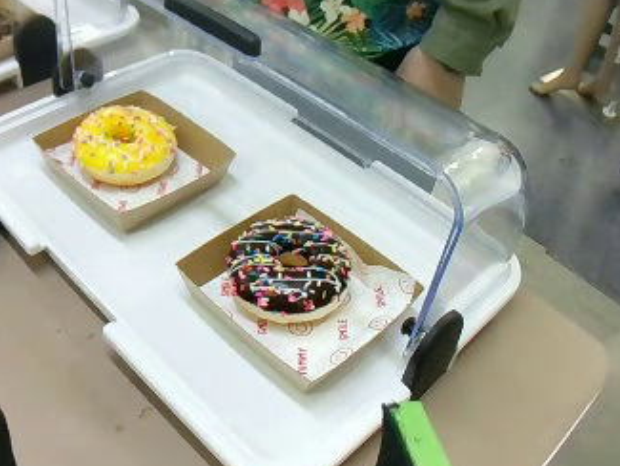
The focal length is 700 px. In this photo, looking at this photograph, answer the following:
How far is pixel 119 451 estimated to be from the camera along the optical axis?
0.437 meters

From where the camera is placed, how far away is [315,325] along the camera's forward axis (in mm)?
493

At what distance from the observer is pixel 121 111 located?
23.92 inches

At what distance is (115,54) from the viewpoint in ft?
2.363

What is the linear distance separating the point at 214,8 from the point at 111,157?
0.534 ft

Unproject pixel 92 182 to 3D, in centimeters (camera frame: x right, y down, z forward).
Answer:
(-18.8, -4.4, 58.2)

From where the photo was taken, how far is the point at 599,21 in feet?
6.182

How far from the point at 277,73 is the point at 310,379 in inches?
7.98

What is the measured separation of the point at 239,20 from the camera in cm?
48.7

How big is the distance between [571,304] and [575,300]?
15 millimetres

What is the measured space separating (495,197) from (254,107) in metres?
0.334

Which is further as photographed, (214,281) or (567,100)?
(567,100)

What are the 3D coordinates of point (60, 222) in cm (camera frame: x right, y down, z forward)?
(-21.4, -0.8, 57.1)

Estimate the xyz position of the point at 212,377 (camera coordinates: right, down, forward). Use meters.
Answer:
(-0.066, 0.100, 0.473)

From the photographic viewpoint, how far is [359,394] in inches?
18.18

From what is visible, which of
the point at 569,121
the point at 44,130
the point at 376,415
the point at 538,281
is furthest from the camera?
the point at 569,121

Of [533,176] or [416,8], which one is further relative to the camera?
[533,176]

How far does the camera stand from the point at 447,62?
28.69 inches

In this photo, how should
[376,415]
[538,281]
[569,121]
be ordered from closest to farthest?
[376,415]
[538,281]
[569,121]

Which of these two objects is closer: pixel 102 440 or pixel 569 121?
pixel 102 440

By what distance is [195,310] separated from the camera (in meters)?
0.516

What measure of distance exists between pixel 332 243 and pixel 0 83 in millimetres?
449

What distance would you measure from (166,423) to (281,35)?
27.9 centimetres
